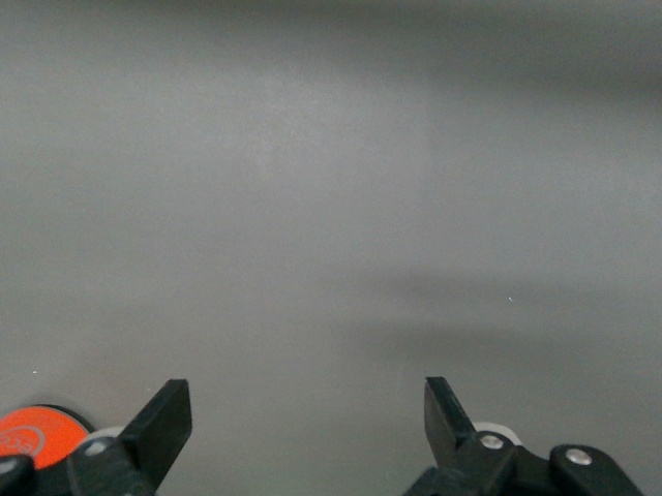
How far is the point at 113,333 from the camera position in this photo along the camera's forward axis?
601mm

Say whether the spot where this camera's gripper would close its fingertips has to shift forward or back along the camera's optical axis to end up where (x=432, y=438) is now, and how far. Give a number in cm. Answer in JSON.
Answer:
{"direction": "back", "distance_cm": 2.7}

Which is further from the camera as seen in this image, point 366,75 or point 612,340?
point 612,340

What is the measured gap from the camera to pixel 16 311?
0.607m

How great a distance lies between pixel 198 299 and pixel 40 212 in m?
0.260

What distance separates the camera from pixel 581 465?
0.304 ft

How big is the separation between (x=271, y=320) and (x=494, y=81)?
0.437 meters

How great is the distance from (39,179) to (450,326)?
61.9 centimetres

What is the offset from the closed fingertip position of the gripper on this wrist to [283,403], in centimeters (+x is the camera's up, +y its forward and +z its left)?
(-16.5, 43.7, 6.5)

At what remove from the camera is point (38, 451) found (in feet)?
1.842

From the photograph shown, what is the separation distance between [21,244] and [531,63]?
74.7cm

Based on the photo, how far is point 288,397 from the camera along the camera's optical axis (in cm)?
59.8

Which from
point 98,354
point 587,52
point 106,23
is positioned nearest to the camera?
point 587,52

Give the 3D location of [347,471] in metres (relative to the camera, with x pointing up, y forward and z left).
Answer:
(-0.338, 0.613, -0.020)

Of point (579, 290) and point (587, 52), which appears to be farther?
point (579, 290)

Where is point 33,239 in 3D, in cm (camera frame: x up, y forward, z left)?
(1.9, 58.3, 44.1)

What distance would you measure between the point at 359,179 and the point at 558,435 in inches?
18.41

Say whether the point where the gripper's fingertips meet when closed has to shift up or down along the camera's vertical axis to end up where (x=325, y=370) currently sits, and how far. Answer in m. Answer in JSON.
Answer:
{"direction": "down", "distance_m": 0.111}

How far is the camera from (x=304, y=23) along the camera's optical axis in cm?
50.5

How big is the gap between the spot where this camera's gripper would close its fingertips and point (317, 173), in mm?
409

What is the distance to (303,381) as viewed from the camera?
592 millimetres

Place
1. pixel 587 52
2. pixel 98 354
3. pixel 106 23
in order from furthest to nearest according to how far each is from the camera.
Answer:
pixel 98 354
pixel 106 23
pixel 587 52

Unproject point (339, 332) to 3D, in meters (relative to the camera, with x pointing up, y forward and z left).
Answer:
(-0.114, 0.574, -0.008)

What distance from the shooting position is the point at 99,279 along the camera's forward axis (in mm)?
587

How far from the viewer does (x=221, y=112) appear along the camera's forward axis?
532mm

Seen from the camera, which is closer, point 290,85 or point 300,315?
point 290,85

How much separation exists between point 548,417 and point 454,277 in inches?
9.92
